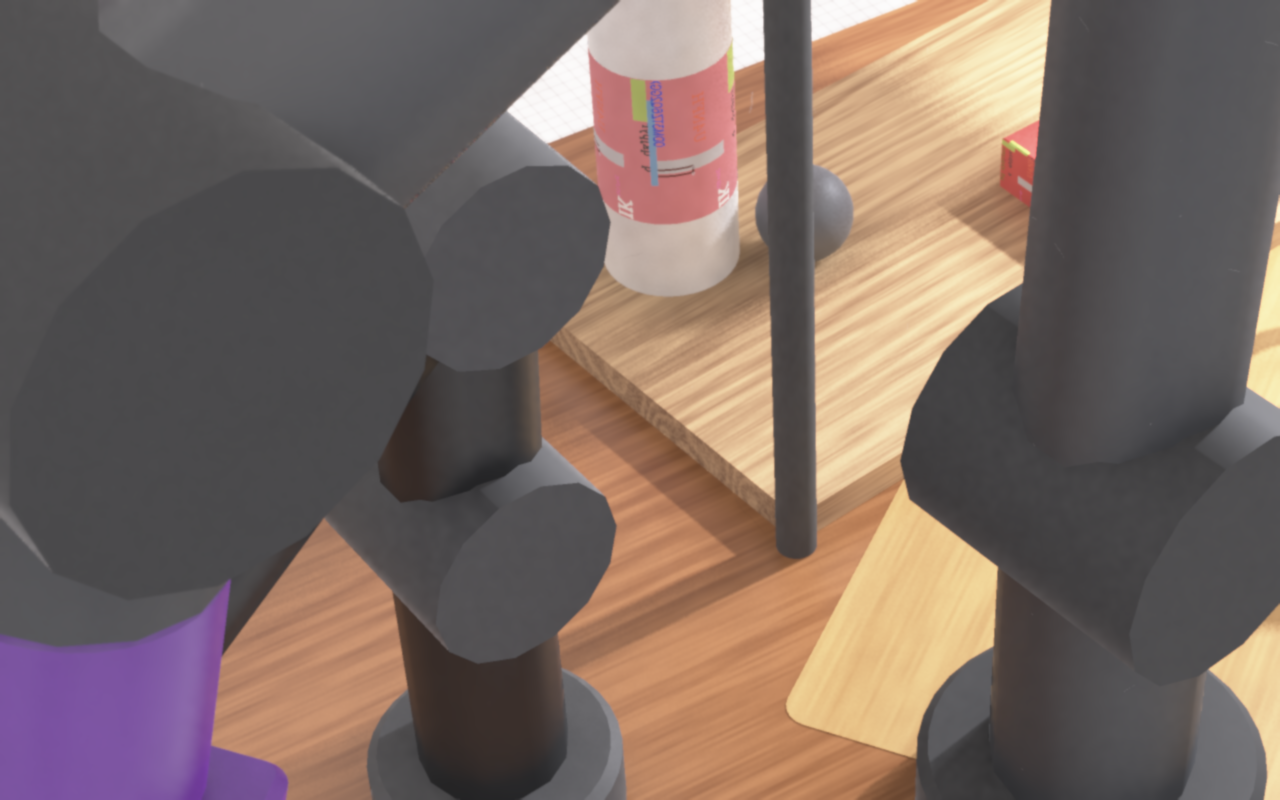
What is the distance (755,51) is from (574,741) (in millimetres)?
1893

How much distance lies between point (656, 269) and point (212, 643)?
62.1cm

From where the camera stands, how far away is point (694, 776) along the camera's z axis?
1.03m

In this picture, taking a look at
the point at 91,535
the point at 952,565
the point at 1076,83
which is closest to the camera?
the point at 91,535

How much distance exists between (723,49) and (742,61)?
1691 mm

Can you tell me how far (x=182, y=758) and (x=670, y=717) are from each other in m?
0.46

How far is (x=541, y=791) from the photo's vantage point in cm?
98.7

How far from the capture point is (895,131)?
1288 mm

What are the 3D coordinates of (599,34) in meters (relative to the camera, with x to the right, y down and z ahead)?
(-0.016, -0.148, 1.132)

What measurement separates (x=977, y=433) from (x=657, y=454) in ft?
0.98

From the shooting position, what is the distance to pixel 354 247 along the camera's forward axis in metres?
0.53

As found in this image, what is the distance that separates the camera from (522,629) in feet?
3.00

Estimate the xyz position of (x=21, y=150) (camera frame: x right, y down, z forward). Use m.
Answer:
(-0.112, -0.045, 0.507)

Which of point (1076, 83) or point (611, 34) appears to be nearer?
point (1076, 83)

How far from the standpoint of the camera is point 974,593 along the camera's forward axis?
3.588ft

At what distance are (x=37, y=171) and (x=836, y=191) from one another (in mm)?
723

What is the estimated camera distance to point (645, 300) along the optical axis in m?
1.21

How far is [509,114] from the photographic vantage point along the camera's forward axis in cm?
83.9

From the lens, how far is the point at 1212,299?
31.82 inches

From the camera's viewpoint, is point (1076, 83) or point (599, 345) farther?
point (599, 345)

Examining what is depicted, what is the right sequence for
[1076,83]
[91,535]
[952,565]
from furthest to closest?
[952,565], [1076,83], [91,535]

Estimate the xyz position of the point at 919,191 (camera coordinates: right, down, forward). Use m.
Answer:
(0.125, -0.093, 1.255)
